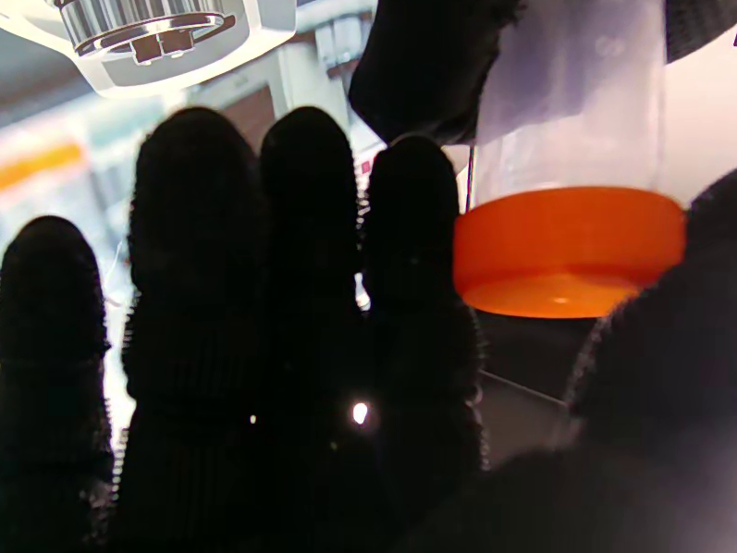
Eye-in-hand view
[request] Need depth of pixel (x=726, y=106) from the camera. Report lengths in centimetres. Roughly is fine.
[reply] 311
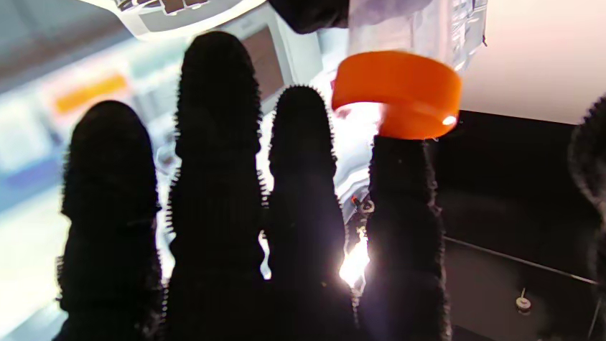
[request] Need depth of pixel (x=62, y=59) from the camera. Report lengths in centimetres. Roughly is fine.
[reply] 55
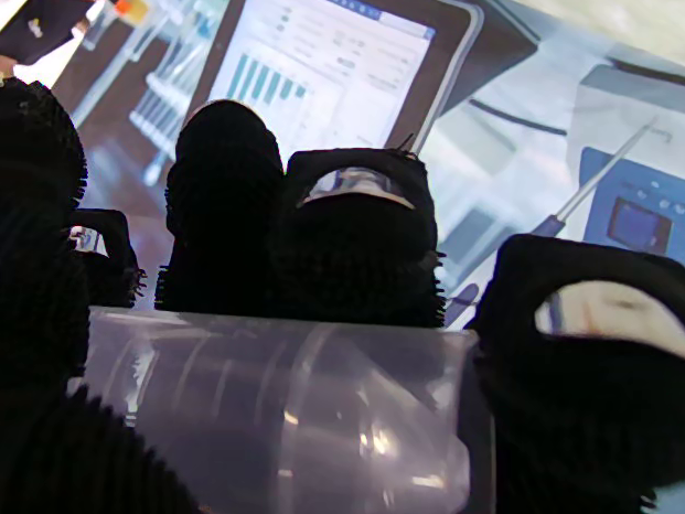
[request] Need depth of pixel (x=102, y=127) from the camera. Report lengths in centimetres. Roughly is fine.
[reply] 95
